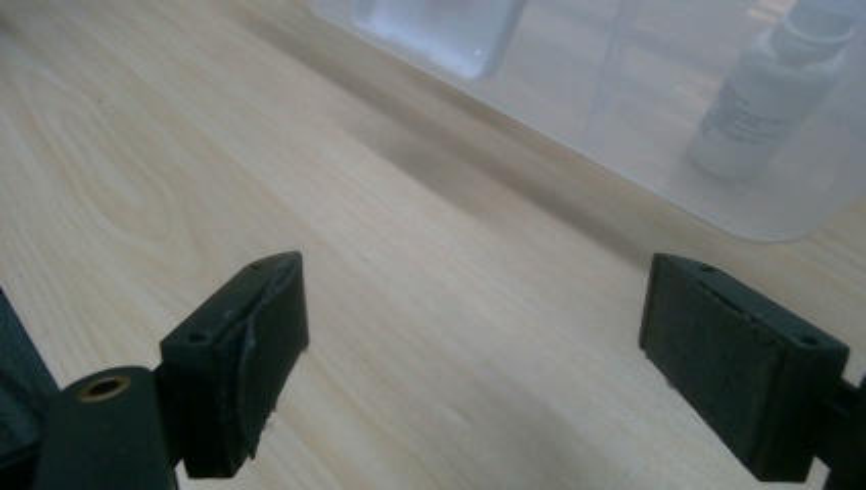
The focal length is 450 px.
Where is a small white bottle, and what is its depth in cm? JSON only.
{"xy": [760, 96], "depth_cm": 15.7}
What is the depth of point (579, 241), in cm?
17.9
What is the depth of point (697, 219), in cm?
17.9
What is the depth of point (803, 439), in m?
0.07
